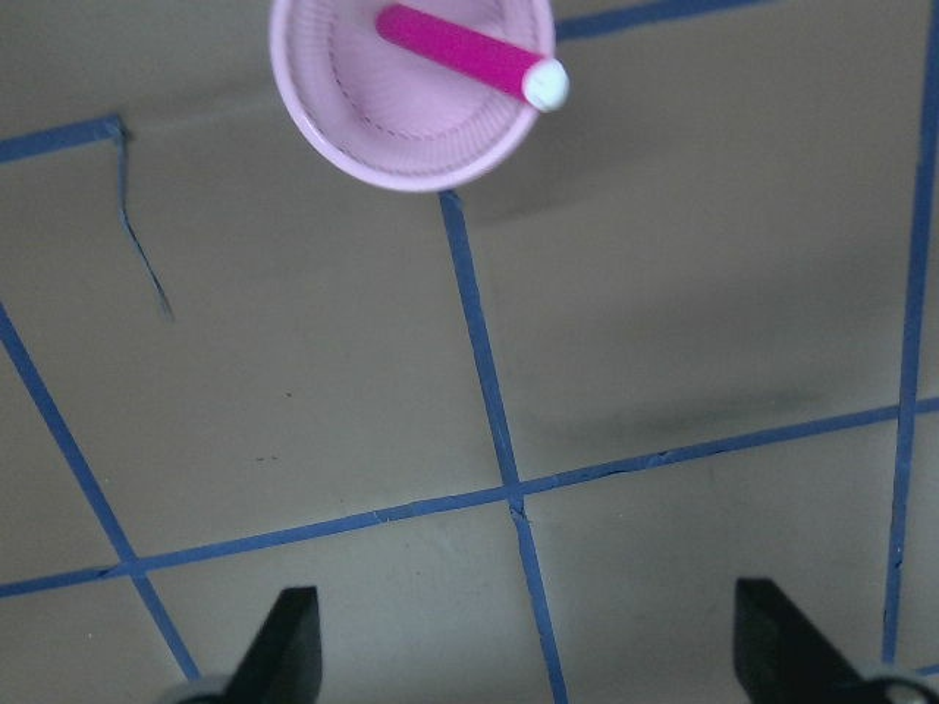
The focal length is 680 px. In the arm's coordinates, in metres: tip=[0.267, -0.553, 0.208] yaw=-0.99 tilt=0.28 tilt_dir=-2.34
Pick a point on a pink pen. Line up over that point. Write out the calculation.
Pink pen: at (533, 77)
Spot straight below the gripper: (468, 307)
Error right in the image ≈ 0.016 m
Error up in the image ≈ 0.114 m
Image right, in the arm's axes = (cos(yaw), sin(yaw)) = (cos(-0.99), sin(-0.99)) = (0.549, -0.836)
Image up, in the arm's axes = (-sin(yaw), cos(yaw)) = (0.836, 0.549)
Move = error right × image right + error up × image up = 0.016 × (0.549, -0.836) + 0.114 × (0.836, 0.549) = (0.104, 0.049) m
Goal = tip + move = (0.267, -0.553) + (0.104, 0.049) = (0.371, -0.504) m
Distance to move = √(0.104² + 0.049²) = 0.115 m
Lined up before moving (within 0.02 m)? 0.115 ≥ 0.02, so no
